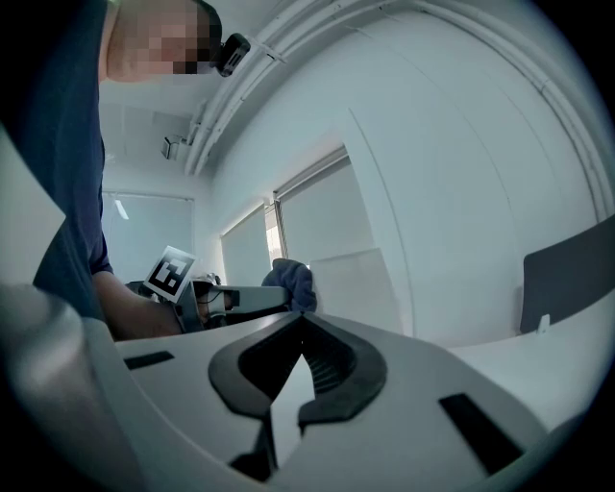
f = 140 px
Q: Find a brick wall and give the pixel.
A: Not in frame
Q: Locate any shade with one point.
A: (329, 213)
